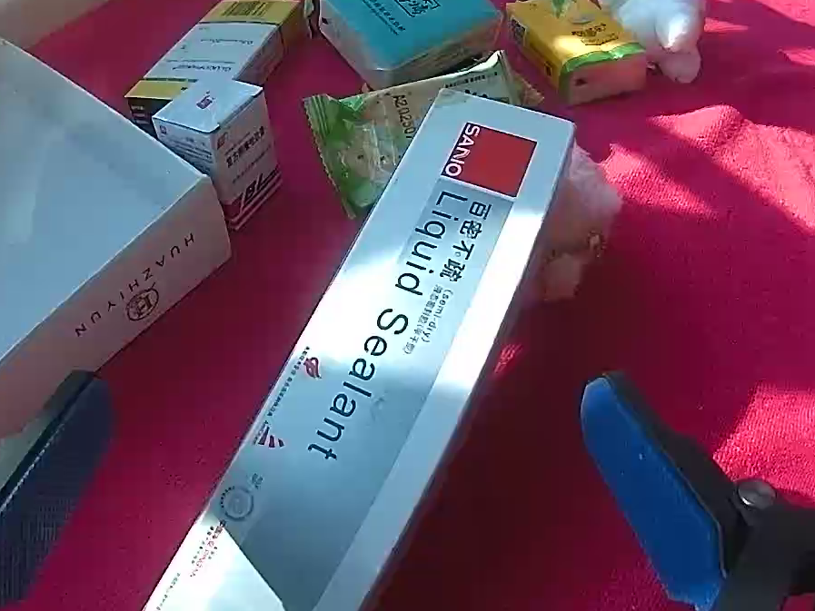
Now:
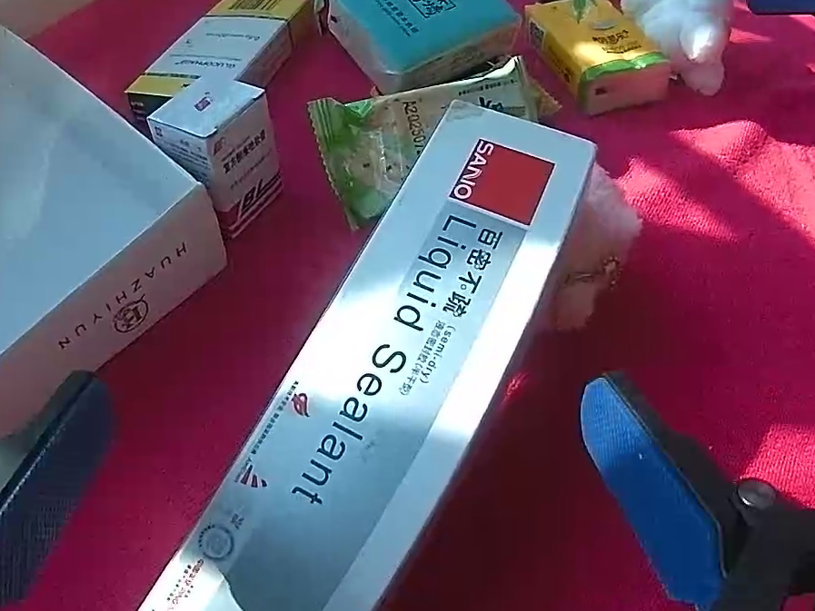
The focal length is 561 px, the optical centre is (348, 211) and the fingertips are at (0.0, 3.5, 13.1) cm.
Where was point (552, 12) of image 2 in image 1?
[532, 9]
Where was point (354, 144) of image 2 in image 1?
[348, 138]
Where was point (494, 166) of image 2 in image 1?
[481, 146]
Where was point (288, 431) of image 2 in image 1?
[302, 393]
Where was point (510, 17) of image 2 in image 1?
[491, 15]
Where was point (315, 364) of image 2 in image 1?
[323, 330]
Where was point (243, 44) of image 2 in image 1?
[237, 48]
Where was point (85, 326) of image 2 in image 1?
[100, 314]
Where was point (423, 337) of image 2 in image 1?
[422, 300]
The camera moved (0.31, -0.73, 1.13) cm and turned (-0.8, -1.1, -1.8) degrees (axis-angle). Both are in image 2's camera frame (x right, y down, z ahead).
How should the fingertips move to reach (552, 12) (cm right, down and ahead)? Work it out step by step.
Same point in image 1: (532, 9)
Lens distortion: too large to triangulate
Estimated depth ~ 27.5 cm
Right of the camera ~ 11.0 cm
Down from the camera ~ -10.8 cm
From the fingertips = (right, down, depth) - fingertips = (11.0, -10.8, 27.5) - (0.0, 3.5, 13.1) = (11.0, -14.3, 14.4) cm
If I closed now, would that point be between the fingertips? no
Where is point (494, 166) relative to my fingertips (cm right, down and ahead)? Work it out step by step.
Same point in image 1: (481, 146)
Lens distortion: small
With the camera's turn undone = (481, 146) rotated by (0.8, 1.1, 1.8) degrees = (495, 142)
Shift in y = 142 - 166 = -24 px
Pixels from centre = 142 - 211 = -69 px
Depth = (focal length * move down - pixels from centre * move ahead) / shift = (561 * (-0.73) - (-69) * 1.13) / (-24) = (-409.53 - (-77.97)) / (-24) = -331.56 / (-24) = 13.8 cm
Right of the camera = (x - centre x) * depth / focal length = (494 - 348) * 13.8 / 561 = 3.6 cm
Down from the camera = (y - centre y) * depth / focal length = (166 - 211) * 13.8 / 561 = -1.1 cm
From the fingertips = (right, down, depth) - fingertips = (3.6, -1.1, 13.8) - (0.0, 3.5, 13.1) = (3.6, -4.6, 0.7) cm
If I closed now, would that point be between the fingertips? no
